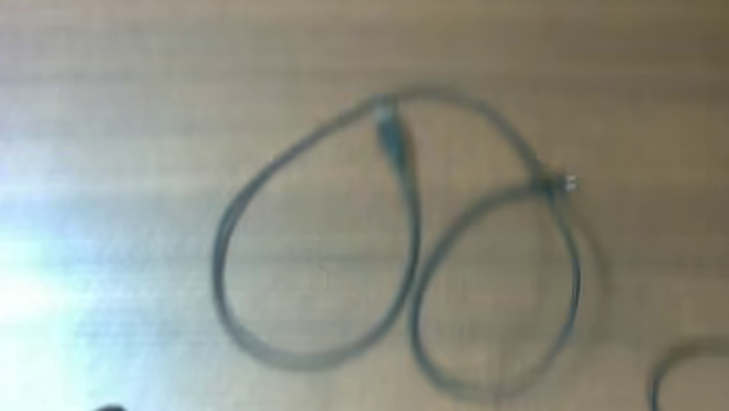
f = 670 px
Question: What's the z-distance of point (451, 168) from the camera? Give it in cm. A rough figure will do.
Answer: 44

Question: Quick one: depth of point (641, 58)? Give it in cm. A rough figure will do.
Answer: 44

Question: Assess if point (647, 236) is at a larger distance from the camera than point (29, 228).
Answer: No.

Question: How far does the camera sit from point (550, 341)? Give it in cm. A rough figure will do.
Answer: 40

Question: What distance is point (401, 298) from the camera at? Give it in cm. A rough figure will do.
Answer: 42

